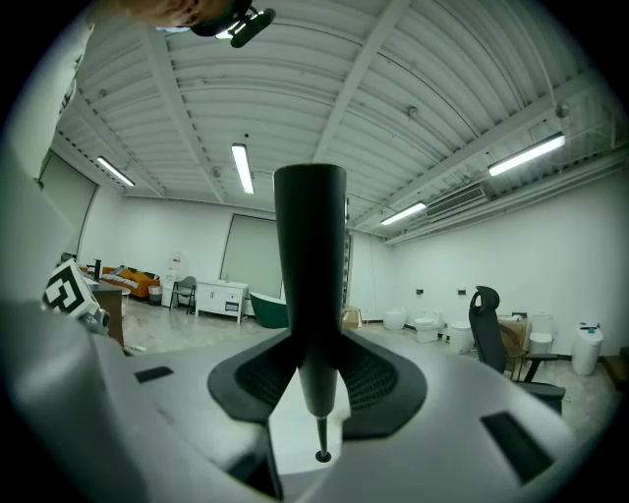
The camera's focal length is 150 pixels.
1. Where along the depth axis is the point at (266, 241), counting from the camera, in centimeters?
Roughly 375.4 centimeters.
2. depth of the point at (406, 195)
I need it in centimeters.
Roughly 238.2 centimeters.
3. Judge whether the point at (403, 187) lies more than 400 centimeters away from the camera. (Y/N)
N.
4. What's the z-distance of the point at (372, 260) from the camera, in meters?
Roughly 4.380 meters.
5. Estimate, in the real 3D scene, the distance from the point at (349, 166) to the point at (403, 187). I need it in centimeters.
Roughly 115.1 centimeters.
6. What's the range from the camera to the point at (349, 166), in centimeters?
Roughly 220.2 centimeters.
